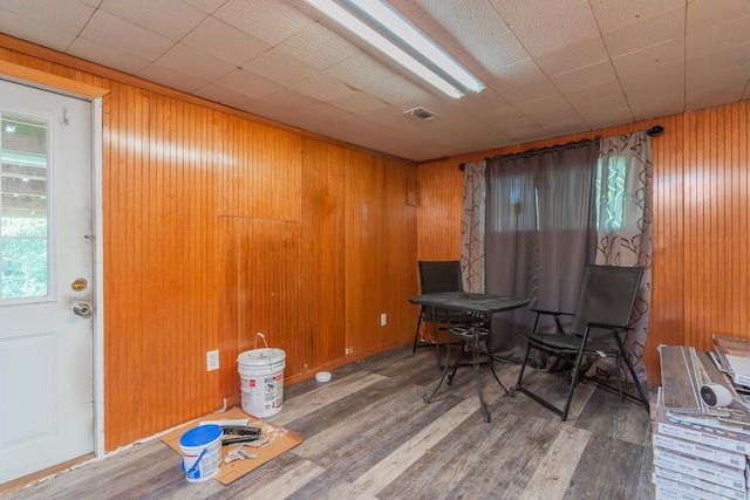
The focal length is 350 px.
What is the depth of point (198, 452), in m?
1.87
